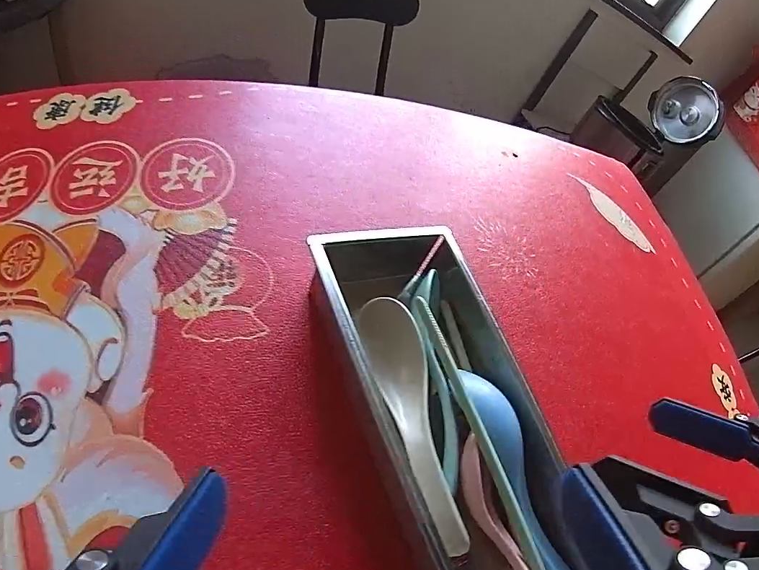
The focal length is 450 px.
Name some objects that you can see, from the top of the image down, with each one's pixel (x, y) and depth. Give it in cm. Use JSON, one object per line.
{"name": "metal pot", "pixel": [607, 128], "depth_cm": 105.4}
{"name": "white spoon", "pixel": [391, 339], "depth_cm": 25.3}

